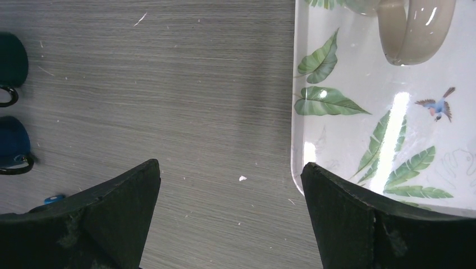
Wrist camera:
Given the gripper's current pointing direction, how far ahead of the fingertips is the blue mug @ (15, 147)? A rough figure will do. Say it as you would aloud.
Answer:
sixteen centimetres
How much do the fingers need to go left or right to get in line with the leaf-printed tray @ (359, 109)? A rough figure will do. Say it as you would aloud.
Answer:
right: thirteen centimetres
how far is the blue mug @ (15, 147) off the gripper centerline, left or right? A rough figure will do. Say it as you would aloud.
Answer:
left: thirty-six centimetres
How far does the arm still need to advance before the fingertips are even with the leaf-printed tray? A rough figure will do. Say it as you would aloud.
Answer:
ten centimetres
